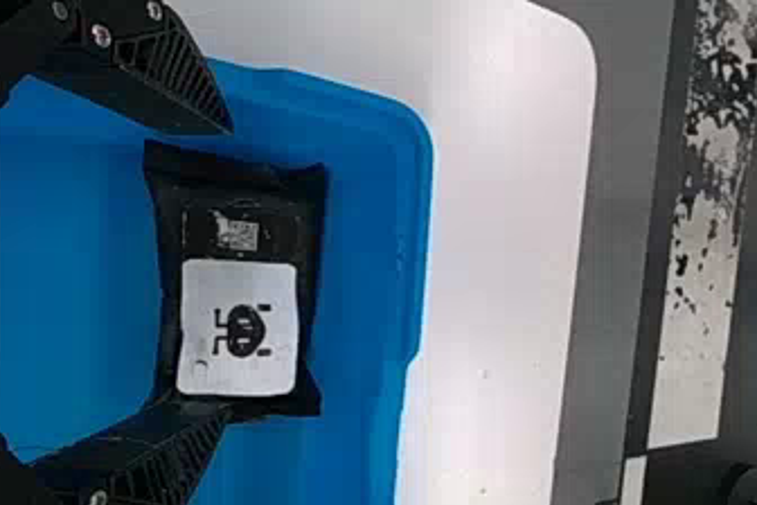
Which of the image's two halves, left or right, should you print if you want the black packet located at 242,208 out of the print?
Right
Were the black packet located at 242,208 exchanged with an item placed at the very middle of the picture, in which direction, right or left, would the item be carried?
Left
